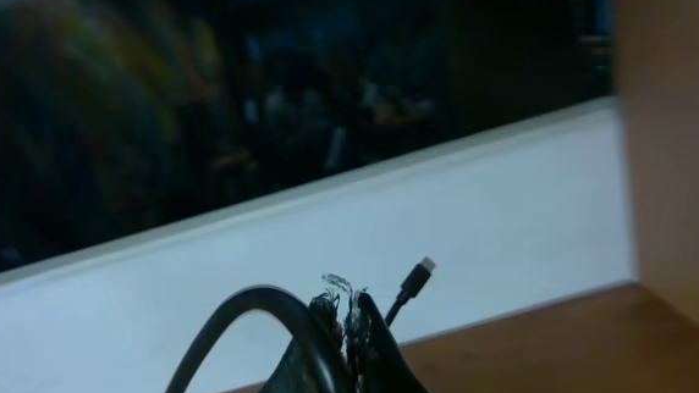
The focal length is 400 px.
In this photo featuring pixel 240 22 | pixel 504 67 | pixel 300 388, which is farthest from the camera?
pixel 504 67

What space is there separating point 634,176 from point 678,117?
0.154 meters

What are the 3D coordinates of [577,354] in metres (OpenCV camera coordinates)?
(0.401, 0.279, 0.717)

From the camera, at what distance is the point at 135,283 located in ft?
2.376

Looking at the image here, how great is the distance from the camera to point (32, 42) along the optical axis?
0.671m

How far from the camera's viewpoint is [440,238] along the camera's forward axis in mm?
764

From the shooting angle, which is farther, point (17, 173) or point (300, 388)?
point (17, 173)

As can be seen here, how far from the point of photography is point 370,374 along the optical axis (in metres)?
0.065

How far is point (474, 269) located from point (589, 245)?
0.777 ft

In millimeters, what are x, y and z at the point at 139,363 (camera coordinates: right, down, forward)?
(-418, 332, 777)

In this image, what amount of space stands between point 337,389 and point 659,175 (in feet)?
2.678

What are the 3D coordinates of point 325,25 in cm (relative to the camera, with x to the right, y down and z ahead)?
(-4.3, -30.9, 70.3)

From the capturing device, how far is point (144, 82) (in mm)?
710

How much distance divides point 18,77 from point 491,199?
90.2 cm

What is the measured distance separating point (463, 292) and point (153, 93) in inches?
28.07

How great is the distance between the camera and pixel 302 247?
0.734m

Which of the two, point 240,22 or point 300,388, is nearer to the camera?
point 300,388

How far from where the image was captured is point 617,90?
2.307ft

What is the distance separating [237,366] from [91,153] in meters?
0.512

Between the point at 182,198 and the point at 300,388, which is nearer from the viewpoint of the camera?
the point at 300,388

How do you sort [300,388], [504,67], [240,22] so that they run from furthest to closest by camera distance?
[504,67] > [240,22] > [300,388]

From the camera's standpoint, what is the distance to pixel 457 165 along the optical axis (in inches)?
28.61

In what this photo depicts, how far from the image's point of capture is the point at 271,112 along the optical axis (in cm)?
74.5
